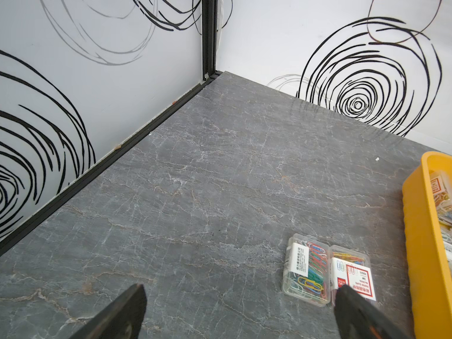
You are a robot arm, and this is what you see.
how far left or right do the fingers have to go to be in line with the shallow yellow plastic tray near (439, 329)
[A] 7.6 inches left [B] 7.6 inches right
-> [B] 7.6 inches right
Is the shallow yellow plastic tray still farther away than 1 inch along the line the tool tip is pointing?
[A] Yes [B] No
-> [A] Yes
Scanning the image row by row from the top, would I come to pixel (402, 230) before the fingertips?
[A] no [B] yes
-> [B] yes
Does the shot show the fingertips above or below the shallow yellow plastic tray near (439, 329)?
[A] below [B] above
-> [B] above
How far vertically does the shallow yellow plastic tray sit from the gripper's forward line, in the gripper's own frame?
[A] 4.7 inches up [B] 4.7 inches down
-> [B] 4.7 inches down
